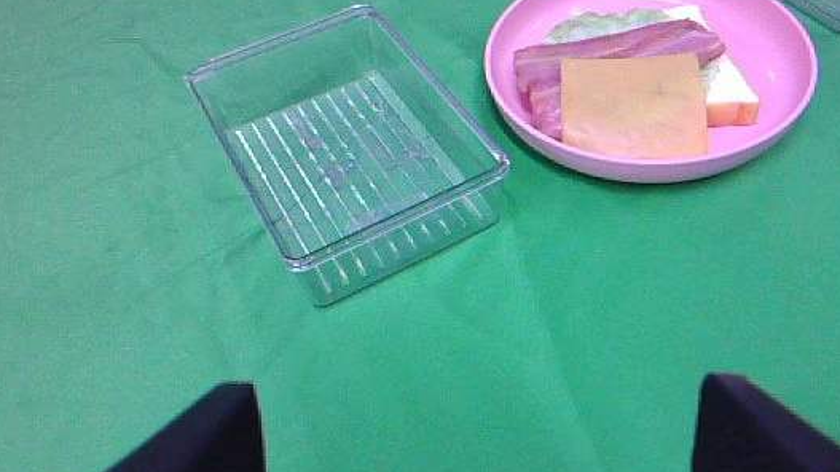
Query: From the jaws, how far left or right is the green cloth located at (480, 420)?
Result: right by 0.6 cm
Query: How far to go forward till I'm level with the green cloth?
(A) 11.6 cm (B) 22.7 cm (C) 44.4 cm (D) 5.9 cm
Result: (B) 22.7 cm
